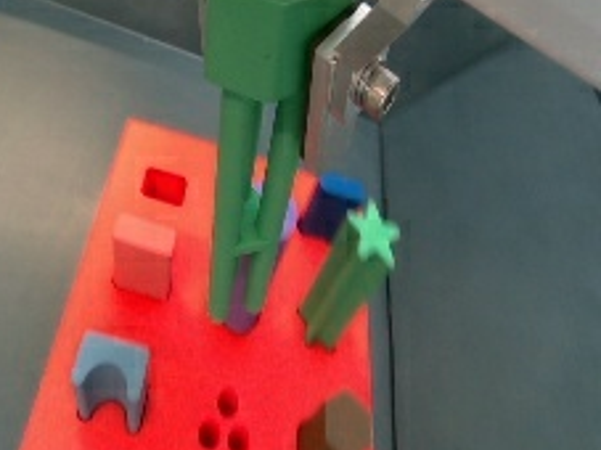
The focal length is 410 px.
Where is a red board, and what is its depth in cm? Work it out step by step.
Location: (223, 416)
Edges: (69, 303), (369, 398)
Size in pixels = √((369 - 69)² + (398 - 303)²) = 315 px
Physical size ≈ 22.7 cm
Distance from the camera = focal length · physical size / size in pixels = 410 · 22.7 / 315 = 29.5 cm
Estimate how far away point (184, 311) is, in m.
0.310
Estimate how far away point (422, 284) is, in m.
0.397
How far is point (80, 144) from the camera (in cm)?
42.0
